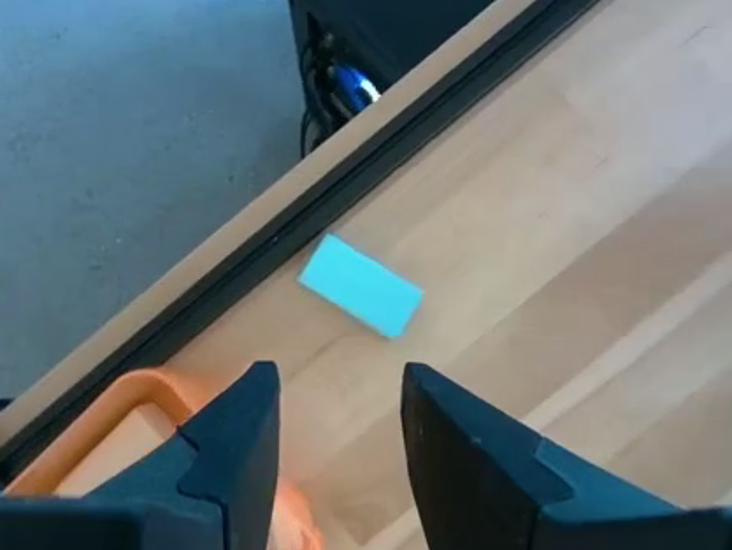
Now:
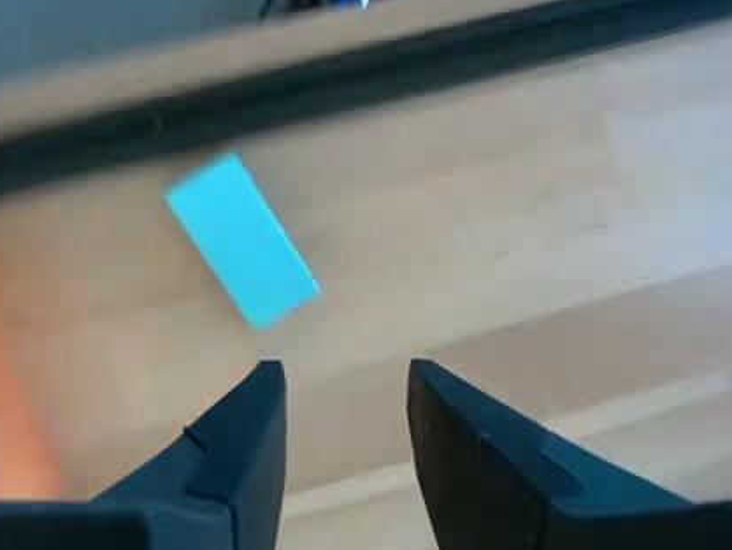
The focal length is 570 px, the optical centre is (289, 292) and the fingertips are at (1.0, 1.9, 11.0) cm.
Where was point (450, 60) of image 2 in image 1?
[436, 112]
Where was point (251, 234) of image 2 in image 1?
[363, 277]
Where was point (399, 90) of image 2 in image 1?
[414, 146]
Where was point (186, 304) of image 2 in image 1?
[344, 343]
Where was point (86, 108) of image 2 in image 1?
[232, 250]
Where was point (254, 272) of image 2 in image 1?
[375, 301]
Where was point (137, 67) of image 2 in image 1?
[249, 213]
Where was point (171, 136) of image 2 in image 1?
[284, 242]
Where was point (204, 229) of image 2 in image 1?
[332, 289]
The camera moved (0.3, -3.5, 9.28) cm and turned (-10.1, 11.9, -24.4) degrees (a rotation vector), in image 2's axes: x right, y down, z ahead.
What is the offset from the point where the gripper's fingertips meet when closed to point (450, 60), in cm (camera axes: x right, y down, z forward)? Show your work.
Match in image 1: (436, 112)
Lens distortion: small
Without the rotation = (436, 112) rotated by (10.1, -11.9, 24.4) degrees = (406, 64)
Shift in x = 406 - 450 = -44 px
Pixels from centre = 406 - 289 = 117 px
Depth = (focal length · move right - pixels from centre · move ahead) / shift = (570 · 0.3 - 117 · 9.28) / (-44) = (171 - 1085.76) / (-44) = -914.76 / (-44) = 20.8 cm
Right of the camera = (x - centre x) · depth / focal length = (450 - 289) · 20.8 / 570 = 5.9 cm
Down from the camera = (y - centre y) · depth / focal length = (60 - 292) · 20.8 / 570 = -8.5 cm
Offset = (right, down, depth) - fingertips = (5.9, -8.5, 20.8) - (1.0, 1.9, 11.0) = (4.9, -10.4, 9.8) cm
Between the fingers? no
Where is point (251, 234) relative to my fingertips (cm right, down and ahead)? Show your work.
Match in image 1: (363, 277)
Lens distortion: small
Without the rotation = (363, 277) rotated by (10.1, -11.9, 24.4) degrees = (269, 186)
Shift in y = 186 - 234 = -48 px
Pixels from centre = 186 - 292 = -106 px
Depth = (focal length · move down - pixels from centre · move ahead) / shift = (570 · (-3.5) - (-106) · 9.28) / (-48) = (-1995 - (-983.68)) / (-48) = -1011.32 / (-48) = 21.1 cm
Right of the camera = (x - centre x) · depth / focal length = (251 - 289) · 21.1 / 570 = -1.4 cm
Down from the camera = (y - centre y) · depth / focal length = (234 - 292) · 21.1 / 570 = -2.1 cm
Offset = (right, down, depth) - fingertips = (-1.4, -2.1, 21.1) - (1.0, 1.9, 11.0) = (-2.4, -4.0, 10.1) cm
Between the fingers? no
